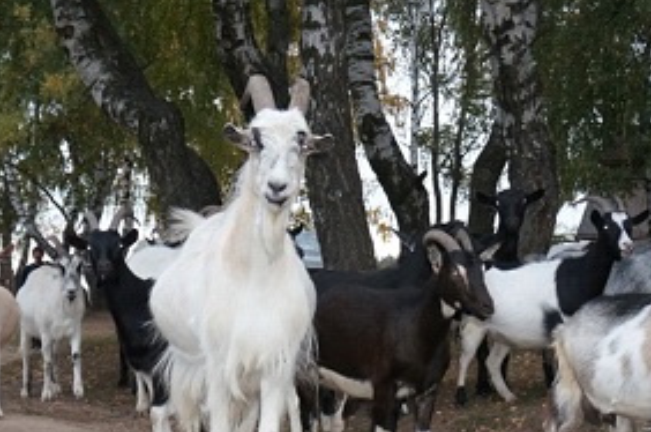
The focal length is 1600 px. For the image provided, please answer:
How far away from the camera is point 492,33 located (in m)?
16.0

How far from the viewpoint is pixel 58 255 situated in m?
18.0

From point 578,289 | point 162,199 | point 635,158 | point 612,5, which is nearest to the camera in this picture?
point 578,289

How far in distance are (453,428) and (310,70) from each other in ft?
12.4

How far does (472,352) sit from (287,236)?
6.52 metres

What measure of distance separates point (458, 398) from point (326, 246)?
207 cm

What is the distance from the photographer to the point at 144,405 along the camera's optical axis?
1621cm

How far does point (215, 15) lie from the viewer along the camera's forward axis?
57.0 feet

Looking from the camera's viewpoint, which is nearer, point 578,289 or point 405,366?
point 405,366

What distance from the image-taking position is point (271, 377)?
971 cm

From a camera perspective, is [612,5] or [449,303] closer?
[449,303]

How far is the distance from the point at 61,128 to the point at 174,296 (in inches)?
1074

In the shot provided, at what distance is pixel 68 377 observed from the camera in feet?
66.1

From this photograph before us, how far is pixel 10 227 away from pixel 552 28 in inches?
947

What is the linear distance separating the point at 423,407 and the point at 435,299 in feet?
2.45

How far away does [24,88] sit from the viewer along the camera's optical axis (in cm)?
3401

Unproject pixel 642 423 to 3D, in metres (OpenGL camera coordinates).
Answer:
(2.39, -1.57, -12.16)

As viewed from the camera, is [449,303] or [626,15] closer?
[449,303]

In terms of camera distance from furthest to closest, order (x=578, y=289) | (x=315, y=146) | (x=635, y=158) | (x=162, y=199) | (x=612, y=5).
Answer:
(x=635, y=158)
(x=612, y=5)
(x=162, y=199)
(x=578, y=289)
(x=315, y=146)

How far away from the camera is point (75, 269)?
17624 mm

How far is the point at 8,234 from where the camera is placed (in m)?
44.0

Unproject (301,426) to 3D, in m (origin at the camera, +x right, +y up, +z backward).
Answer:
(-0.19, -1.62, -12.34)

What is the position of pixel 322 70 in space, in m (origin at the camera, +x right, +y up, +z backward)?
(-0.04, 1.41, -15.76)
